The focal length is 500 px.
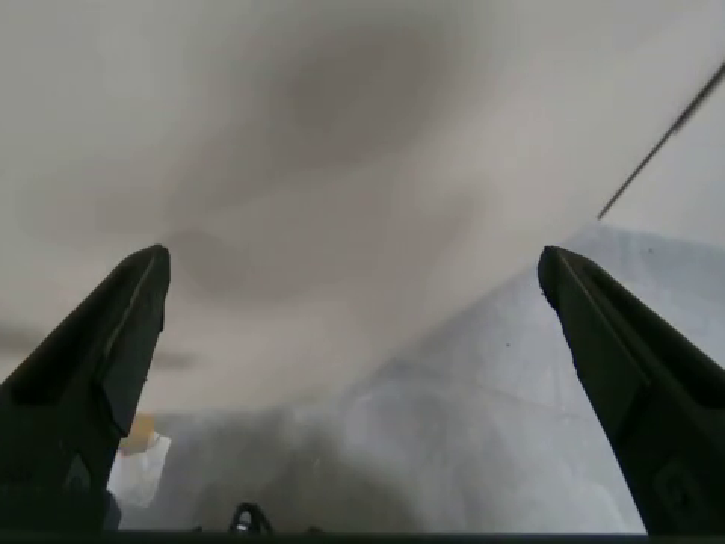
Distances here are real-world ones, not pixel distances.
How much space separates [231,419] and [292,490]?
0.454 ft

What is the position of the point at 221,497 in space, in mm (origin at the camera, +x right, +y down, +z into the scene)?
(-211, 336, 724)

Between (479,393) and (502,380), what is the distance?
35mm

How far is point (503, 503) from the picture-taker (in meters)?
0.65

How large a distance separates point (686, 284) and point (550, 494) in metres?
0.32

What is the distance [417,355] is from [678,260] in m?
0.36

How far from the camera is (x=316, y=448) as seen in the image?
2.344ft

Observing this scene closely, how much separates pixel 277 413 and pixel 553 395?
386 millimetres

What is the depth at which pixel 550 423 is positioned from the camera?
66.8cm

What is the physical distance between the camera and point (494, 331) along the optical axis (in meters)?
0.71

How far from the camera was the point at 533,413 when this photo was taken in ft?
2.21

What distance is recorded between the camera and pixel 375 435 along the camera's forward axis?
0.70 meters

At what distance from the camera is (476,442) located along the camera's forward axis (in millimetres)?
678

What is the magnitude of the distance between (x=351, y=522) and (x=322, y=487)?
5.9cm

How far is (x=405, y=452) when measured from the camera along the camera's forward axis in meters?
0.69

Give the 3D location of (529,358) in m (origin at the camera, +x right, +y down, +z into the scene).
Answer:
(0.222, 0.117, 0.691)

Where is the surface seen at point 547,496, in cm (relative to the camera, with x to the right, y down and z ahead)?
(23.1, 28.3, 64.8)

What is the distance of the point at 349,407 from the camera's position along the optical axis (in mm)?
719
